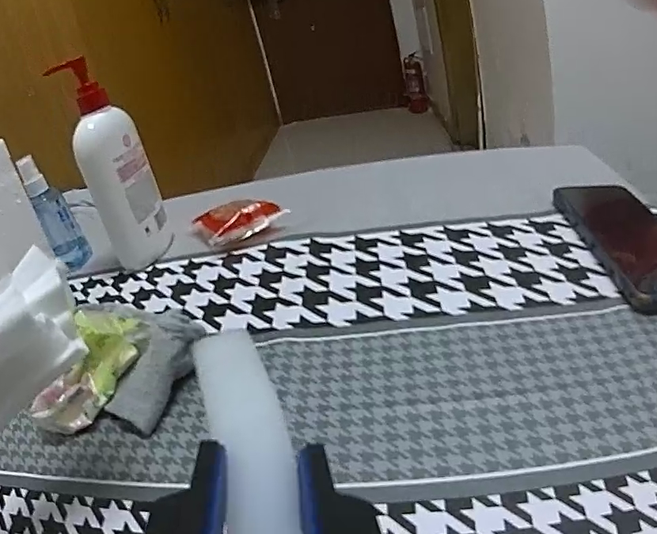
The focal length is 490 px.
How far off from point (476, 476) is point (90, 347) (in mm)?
222

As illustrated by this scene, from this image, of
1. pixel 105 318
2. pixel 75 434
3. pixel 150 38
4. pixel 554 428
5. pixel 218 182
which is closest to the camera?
pixel 554 428

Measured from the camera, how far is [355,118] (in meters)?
3.683

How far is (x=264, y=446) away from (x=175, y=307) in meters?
0.254

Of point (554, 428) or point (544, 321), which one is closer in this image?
point (554, 428)

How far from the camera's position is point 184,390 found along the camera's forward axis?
267 mm

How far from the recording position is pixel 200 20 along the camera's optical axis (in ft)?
7.443

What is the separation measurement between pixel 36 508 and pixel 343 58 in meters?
3.823

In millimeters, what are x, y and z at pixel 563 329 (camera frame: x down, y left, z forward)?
(32, -137, 258)

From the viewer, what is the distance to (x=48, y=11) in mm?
1153

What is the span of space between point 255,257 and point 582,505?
296mm

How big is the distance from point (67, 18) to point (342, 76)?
8.946ft

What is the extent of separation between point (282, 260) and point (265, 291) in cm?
4.1

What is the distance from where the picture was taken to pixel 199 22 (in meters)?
2.238

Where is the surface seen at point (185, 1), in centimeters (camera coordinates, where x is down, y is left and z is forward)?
(-133.6, 64.7, 207.5)

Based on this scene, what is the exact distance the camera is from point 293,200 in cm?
47.9

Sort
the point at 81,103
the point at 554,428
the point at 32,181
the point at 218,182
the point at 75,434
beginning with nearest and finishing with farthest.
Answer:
1. the point at 554,428
2. the point at 75,434
3. the point at 81,103
4. the point at 32,181
5. the point at 218,182

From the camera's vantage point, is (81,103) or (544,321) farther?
(81,103)

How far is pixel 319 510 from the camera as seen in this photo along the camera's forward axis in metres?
0.084

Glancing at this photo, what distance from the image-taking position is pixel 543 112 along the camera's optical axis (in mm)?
1255

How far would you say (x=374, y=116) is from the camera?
364.4cm

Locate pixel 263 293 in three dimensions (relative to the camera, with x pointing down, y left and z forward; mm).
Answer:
(19, 46, 343)
